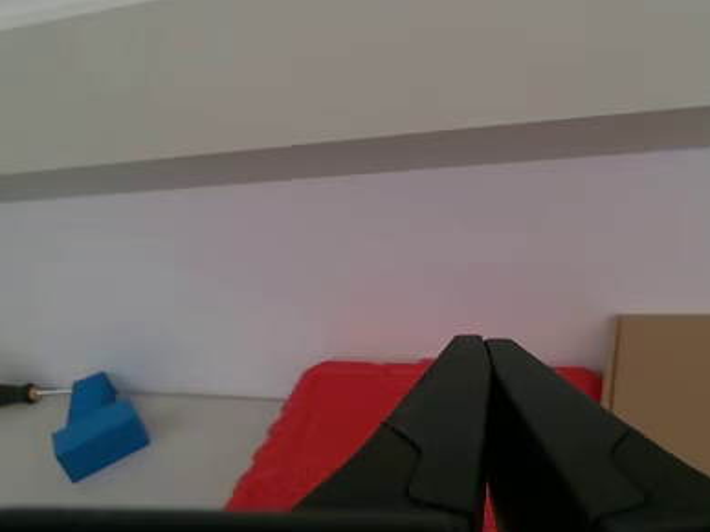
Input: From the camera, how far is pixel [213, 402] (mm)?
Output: 747 mm
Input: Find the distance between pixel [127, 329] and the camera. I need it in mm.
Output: 730 mm
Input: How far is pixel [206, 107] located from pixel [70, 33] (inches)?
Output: 3.8 in
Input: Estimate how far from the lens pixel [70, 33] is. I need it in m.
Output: 0.461 m
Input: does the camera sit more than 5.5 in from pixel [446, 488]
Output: nope
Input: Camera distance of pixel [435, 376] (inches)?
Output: 3.5 in
